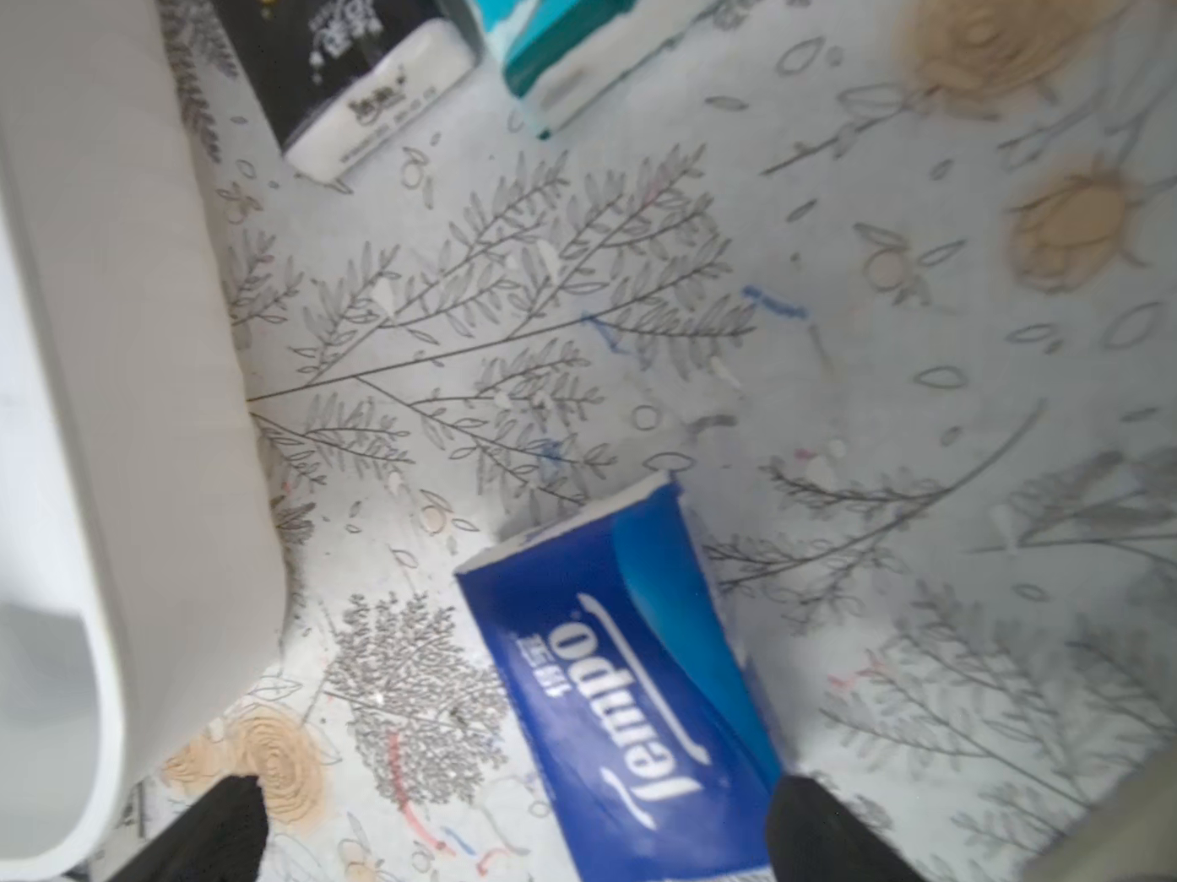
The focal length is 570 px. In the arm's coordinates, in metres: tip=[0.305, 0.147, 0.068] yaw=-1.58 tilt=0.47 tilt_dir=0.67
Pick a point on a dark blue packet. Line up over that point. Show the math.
Dark blue packet: at (626, 688)
Spot straight below the gripper: (556, 730)
Offset right in the image ≈ 0.015 m
Offset up in the image ≈ 0.010 m
Image right, in the arm's axes = (cos(yaw), sin(yaw)) = (cos(-1.58), sin(-1.58)) = (-0.009, -1.000)
Image up, in the arm's axes = (-sin(yaw), cos(yaw)) = (1.000, -0.009)
Move = offset right × image right + offset up × image up = 0.015 × (-0.009, -1.000) + 0.010 × (1.000, -0.009) = (0.010, -0.015) m
Target = tip + move = (0.305, 0.147) + (0.010, -0.015) = (0.315, 0.132) m
Length of the move = √(0.010² + (-0.015)²) = 0.018 m
Lined up before moving (within 0.02 m)? 0.018 < 0.02, so yes
